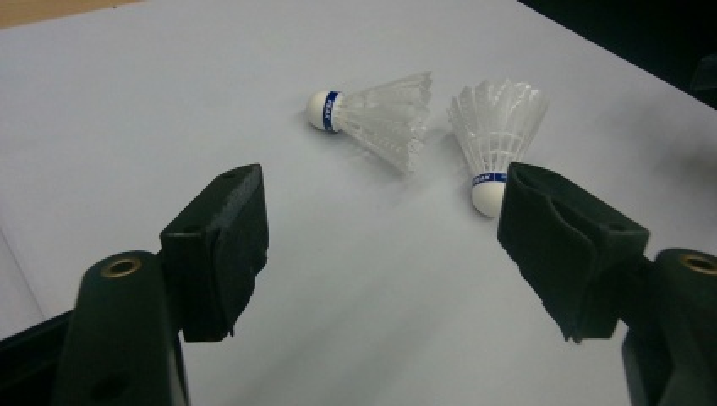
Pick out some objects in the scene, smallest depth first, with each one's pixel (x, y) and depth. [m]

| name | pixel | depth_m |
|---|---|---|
| white shuttlecock | [388, 119] | 0.214 |
| white shuttlecock | [494, 126] | 0.229 |

